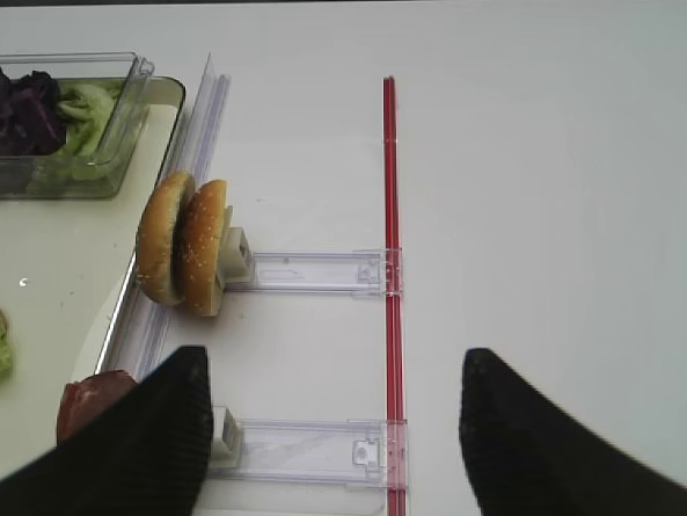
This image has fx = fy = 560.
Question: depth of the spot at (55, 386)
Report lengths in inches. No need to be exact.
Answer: 15

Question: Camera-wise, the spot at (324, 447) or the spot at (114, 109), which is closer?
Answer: spot at (324, 447)

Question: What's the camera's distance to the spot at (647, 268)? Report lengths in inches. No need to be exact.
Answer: 16

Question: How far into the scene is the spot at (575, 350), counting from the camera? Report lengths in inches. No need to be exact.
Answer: 15

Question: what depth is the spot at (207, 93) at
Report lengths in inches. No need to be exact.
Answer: 21

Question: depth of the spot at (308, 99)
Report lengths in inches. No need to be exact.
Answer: 21

